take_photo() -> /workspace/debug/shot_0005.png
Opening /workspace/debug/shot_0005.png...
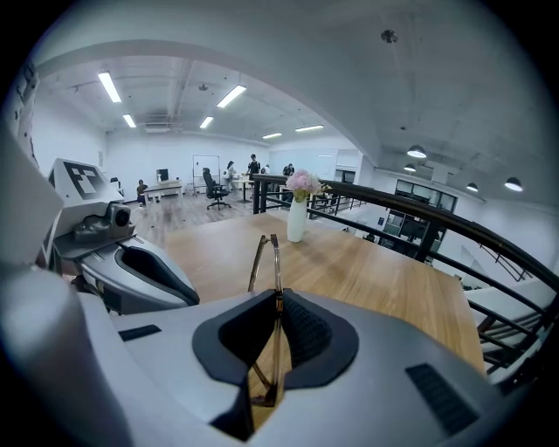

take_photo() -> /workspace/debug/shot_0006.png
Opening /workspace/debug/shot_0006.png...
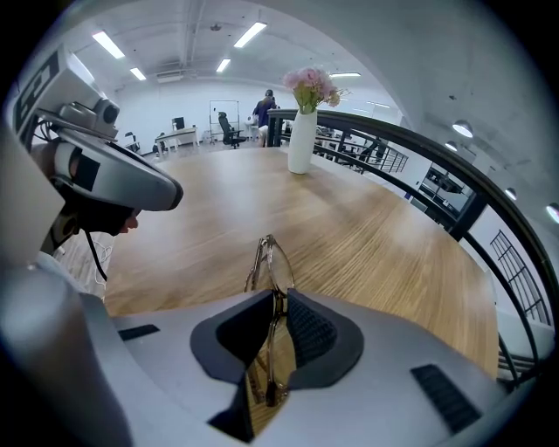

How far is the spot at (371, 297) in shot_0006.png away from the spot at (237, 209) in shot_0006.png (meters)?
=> Looks like 0.25 metres.
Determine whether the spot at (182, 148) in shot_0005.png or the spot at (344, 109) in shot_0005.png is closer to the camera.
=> The closer one is the spot at (344, 109) in shot_0005.png.
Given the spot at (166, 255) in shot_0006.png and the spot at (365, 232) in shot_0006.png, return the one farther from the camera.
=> The spot at (365, 232) in shot_0006.png, I'd say.
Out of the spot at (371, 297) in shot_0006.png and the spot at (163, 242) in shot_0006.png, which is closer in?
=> The spot at (371, 297) in shot_0006.png sits closer.
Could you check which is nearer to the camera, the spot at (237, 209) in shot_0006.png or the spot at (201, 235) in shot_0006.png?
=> The spot at (201, 235) in shot_0006.png is closest.
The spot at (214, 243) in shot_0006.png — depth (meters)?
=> It's roughly 0.17 metres from the lens.
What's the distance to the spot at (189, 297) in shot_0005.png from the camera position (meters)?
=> It's about 0.10 metres away.
